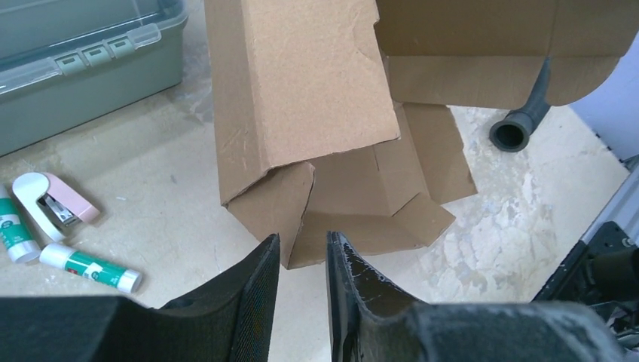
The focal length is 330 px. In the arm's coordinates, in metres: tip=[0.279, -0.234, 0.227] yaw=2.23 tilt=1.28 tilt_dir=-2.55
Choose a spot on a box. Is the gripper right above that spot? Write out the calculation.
Box: pixel (320, 50)
Where the gripper would land: (267, 289)
Error right in the image ≈ -0.002 m
Error up in the image ≈ 0.080 m
Image right, in the arm's axes = (cos(yaw), sin(yaw)) = (cos(2.23), sin(2.23)) = (-0.612, 0.790)
Image up, in the arm's axes = (-sin(yaw), cos(yaw)) = (-0.790, -0.612)
Move = error right × image right + error up × image up = -0.002 × (-0.612, 0.790) + 0.080 × (-0.790, -0.612) = (-0.062, -0.051) m
New position = tip + move = (0.279, -0.234) + (-0.062, -0.051) = (0.217, -0.285) m
Distance to move = √((-0.062)² + (-0.051)²) = 0.080 m
Lined up (within 0.02 m)? 0.080 ≥ 0.02, so no
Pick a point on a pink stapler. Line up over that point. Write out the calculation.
Pink stapler: pixel (56, 207)
Where the gripper would land: (267, 289)
Error right in the image ≈ -0.200 m
Error up in the image ≈ 0.062 m
Image right, in the arm's axes = (cos(yaw), sin(yaw)) = (cos(2.23), sin(2.23)) = (-0.612, 0.790)
Image up, in the arm's axes = (-sin(yaw), cos(yaw)) = (-0.790, -0.612)
Move = error right × image right + error up × image up = -0.200 × (-0.612, 0.790) + 0.062 × (-0.790, -0.612) = (0.073, -0.196) m
New position = tip + move = (0.279, -0.234) + (0.073, -0.196) = (0.352, -0.430) m
Distance to move = √(0.073² + (-0.196)²) = 0.209 m
Lined up already (within 0.02 m)? 0.209 ≥ 0.02, so no
